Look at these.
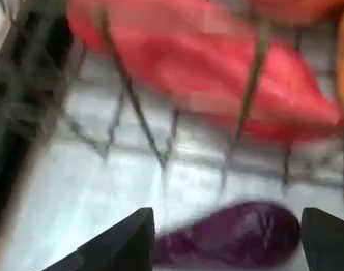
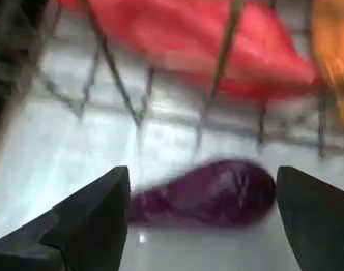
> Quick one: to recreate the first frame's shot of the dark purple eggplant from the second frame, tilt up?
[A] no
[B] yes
[B]
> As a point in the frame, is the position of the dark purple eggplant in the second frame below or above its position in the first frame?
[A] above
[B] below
[A]
